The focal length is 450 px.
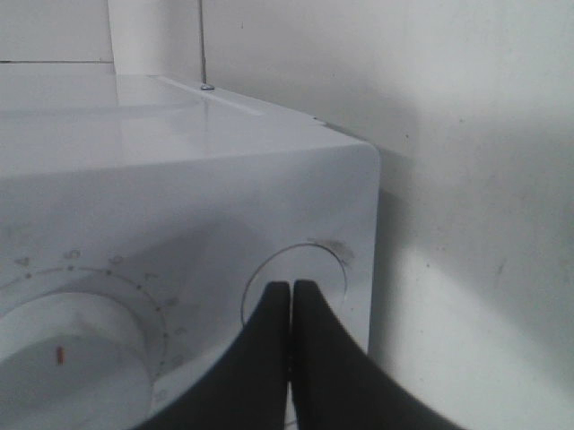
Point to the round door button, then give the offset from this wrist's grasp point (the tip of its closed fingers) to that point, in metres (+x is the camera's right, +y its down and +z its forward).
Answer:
(316, 263), offset (0.009, -0.011, 0.014)

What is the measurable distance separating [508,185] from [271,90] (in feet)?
0.515

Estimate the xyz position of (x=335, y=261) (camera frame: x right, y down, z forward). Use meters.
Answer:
(0.015, 0.020, 0.138)

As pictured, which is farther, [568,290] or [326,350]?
[568,290]

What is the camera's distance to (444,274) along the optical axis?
140 millimetres

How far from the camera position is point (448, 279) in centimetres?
13.8

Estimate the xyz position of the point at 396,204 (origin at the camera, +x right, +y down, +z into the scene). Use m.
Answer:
(0.039, 0.002, 0.157)

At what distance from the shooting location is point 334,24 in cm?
18.2

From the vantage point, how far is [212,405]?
0.065 metres

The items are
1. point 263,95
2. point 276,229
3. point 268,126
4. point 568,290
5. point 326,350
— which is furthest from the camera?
point 263,95

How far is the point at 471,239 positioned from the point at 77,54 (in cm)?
76.9

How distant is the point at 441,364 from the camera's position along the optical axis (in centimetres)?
14.5

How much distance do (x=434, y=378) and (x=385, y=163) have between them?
74mm

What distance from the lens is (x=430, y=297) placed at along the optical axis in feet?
0.483

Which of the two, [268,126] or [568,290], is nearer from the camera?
[568,290]

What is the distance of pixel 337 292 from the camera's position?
0.141m

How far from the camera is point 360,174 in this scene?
13.4 cm

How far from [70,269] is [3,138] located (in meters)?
0.047
